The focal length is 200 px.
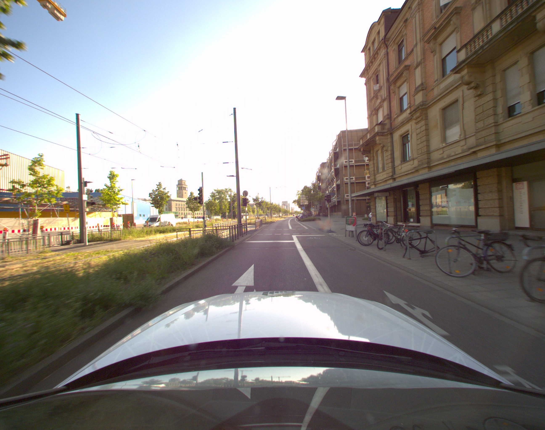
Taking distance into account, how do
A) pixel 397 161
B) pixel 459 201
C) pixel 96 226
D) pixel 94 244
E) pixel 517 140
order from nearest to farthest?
pixel 517 140 → pixel 459 201 → pixel 94 244 → pixel 397 161 → pixel 96 226

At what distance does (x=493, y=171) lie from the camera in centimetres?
967

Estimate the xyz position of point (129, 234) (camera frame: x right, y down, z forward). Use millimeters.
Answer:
(-12950, 1796, 18003)

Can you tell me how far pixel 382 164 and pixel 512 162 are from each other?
37.1 feet

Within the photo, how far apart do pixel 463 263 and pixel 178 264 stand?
721 cm

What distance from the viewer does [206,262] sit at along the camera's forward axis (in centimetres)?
637

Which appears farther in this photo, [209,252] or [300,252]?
[300,252]

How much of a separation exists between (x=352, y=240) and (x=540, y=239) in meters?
7.59

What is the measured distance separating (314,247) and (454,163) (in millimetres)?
7930

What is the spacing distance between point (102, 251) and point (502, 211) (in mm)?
19778

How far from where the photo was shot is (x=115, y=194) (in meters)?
27.6

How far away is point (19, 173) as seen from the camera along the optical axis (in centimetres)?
4668

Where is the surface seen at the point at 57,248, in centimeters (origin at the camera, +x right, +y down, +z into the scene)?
(-1357, 211, 1267)

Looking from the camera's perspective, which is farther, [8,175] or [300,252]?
[8,175]

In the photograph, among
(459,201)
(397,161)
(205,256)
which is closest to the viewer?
(205,256)

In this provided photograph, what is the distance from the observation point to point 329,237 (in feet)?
41.4

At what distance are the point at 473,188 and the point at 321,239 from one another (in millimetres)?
8233

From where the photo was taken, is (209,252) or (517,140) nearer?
(209,252)

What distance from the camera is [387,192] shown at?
18.2 meters

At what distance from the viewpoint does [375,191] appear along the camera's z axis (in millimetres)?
18335

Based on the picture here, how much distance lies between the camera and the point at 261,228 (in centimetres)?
2164

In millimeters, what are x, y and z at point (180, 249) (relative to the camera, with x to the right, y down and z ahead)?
(-3282, 1201, 6954)

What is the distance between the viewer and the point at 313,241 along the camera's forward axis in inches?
440
